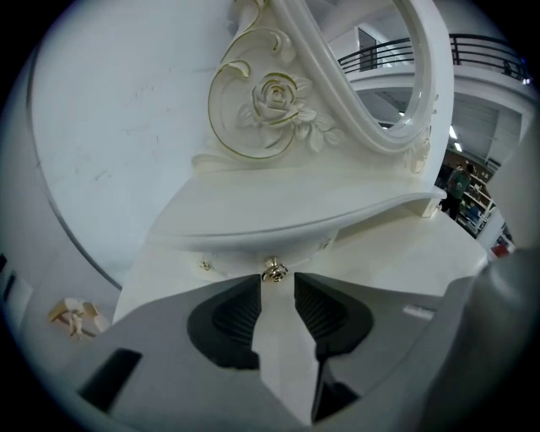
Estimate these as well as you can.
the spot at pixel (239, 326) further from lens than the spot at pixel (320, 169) no
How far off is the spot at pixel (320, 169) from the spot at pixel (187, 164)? 0.20 m
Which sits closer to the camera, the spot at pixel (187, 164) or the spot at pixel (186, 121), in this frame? the spot at pixel (186, 121)
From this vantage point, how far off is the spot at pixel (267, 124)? 0.14 m
